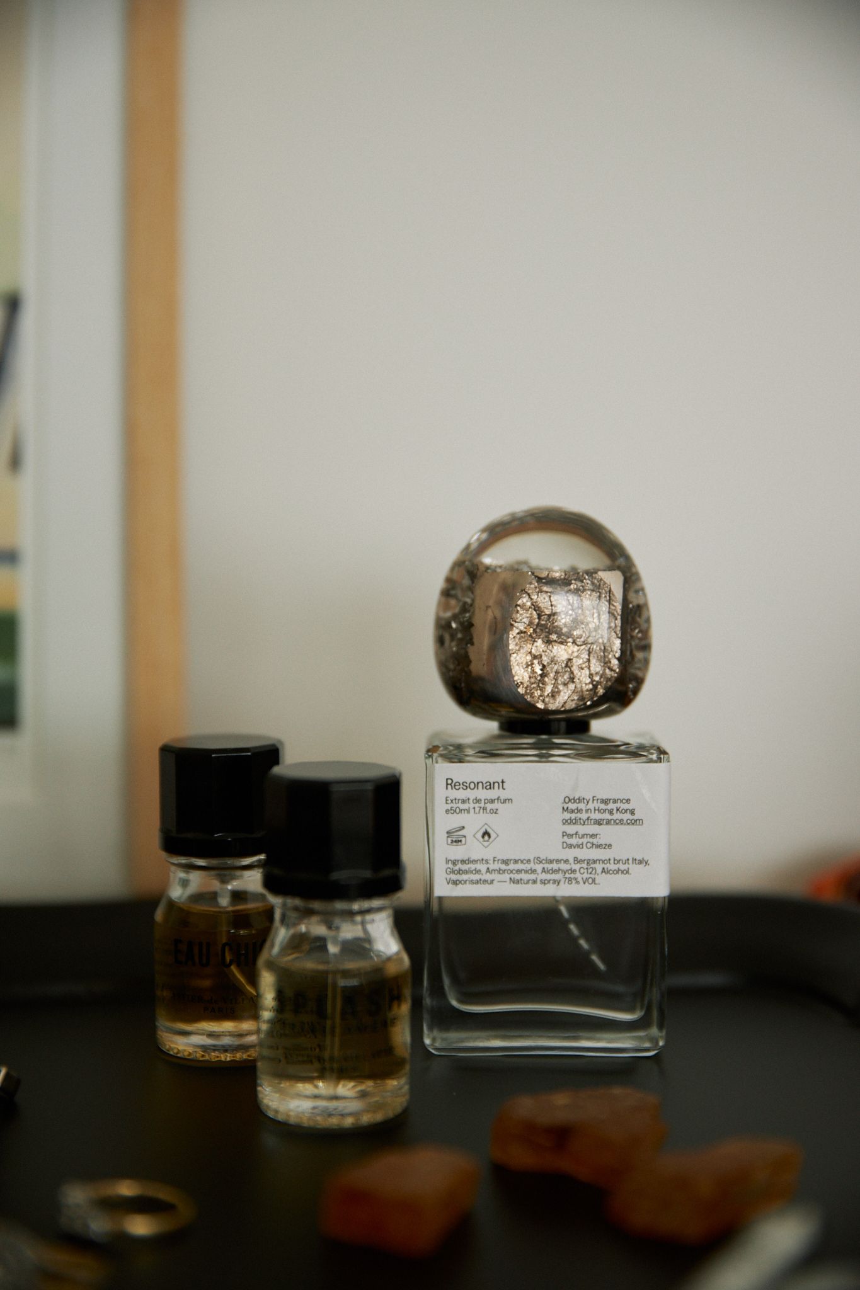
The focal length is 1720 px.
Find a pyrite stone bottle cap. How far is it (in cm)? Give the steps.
Location: (542, 623)
Edge pixels: (529, 729), (557, 507)
Span in the image = √((557 - 529)² + (729 - 507)²) = 224 px
Physical span ≈ 4.7 cm
Distance from the camera = focal length · physical span / span in the image = 1720 · 4.7 / 224 = 36.1 cm
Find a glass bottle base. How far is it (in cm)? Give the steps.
Location: (540, 1041)
Edge pixels: (424, 1041), (664, 1041)
Span in the image = 664 - 424 = 240 px
Physical span ≈ 5.1 cm
Distance from the camera = focal length · physical span / span in the image = 1720 · 5.1 / 240 = 36.5 cm
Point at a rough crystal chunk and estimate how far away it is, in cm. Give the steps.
Location: (704, 1190)
Edge pixels: (608, 1215), (799, 1164)
Span in the image = √((799 - 608)² + (1215 - 1164)²) = 198 px
Physical span ≈ 3.3 cm
Distance from the camera = focal length · physical span / span in the image = 1720 · 3.3 / 198 = 28.7 cm
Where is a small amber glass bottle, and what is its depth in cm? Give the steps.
Location: (334, 950)
Edge pixels: (331, 1127), (334, 764)
Span in the image = √((334 - 331)² + (1127 - 764)²) = 363 px
Physical span ≈ 6.8 cm
Distance from the camera = focal length · physical span / span in the image = 1720 · 6.8 / 363 = 32.2 cm
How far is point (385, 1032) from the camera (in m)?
0.325
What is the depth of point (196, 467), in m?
0.438
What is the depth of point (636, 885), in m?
0.359
